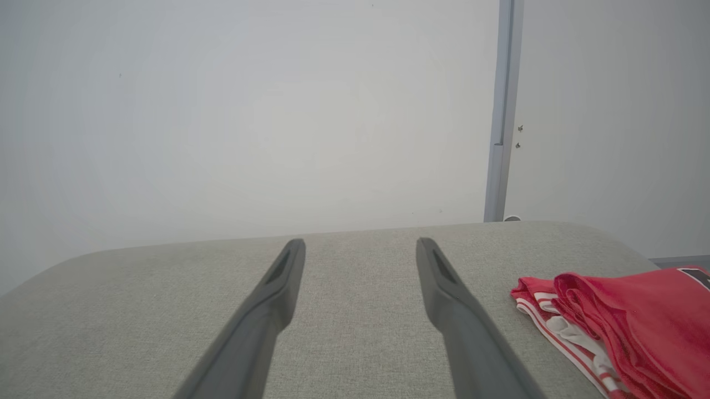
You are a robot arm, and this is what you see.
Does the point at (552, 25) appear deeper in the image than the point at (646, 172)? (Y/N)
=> N
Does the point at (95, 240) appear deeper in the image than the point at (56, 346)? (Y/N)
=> Y
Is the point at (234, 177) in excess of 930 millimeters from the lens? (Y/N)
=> N
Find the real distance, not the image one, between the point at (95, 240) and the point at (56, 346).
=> The distance is about 555 millimeters.
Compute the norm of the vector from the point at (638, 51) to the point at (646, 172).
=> I'd say 300 millimeters.
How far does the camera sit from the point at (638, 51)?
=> Estimated at 567 millimeters.
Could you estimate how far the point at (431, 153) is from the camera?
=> The camera is 620 millimeters from the point at (431, 153).
